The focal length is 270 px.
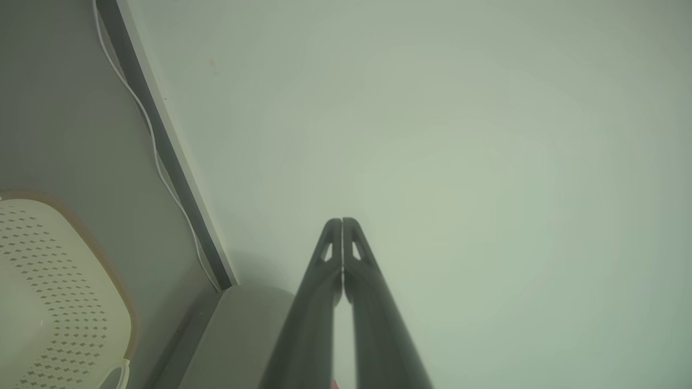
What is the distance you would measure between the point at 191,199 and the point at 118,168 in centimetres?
21.8

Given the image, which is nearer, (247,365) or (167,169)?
(247,365)

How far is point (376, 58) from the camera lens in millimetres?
553

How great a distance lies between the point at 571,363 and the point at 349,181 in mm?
1201

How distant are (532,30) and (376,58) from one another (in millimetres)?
314

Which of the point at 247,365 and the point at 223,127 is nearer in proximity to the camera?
the point at 247,365

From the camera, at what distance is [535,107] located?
0.58 meters

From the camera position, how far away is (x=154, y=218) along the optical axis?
2.165ft

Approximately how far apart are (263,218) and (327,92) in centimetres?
40.9

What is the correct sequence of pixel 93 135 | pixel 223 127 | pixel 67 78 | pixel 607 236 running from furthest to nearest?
pixel 607 236
pixel 223 127
pixel 93 135
pixel 67 78

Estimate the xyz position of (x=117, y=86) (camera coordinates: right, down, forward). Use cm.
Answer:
(-51.5, -26.4, 56.2)

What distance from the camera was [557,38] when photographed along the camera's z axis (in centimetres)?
51.0

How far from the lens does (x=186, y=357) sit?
606mm

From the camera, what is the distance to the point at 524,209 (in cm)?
71.7

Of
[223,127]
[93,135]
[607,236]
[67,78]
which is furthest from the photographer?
[607,236]

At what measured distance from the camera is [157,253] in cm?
65.7

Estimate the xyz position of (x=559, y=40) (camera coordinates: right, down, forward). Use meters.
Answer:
(0.428, -0.334, 0.512)

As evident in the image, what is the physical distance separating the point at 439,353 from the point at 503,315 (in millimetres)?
319

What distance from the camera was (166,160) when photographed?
2.263ft

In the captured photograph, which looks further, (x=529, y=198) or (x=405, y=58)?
(x=529, y=198)

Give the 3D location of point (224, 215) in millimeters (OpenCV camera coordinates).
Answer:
(-374, 31, 795)

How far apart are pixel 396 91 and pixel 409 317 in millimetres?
789

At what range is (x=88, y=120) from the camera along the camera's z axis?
19.46 inches
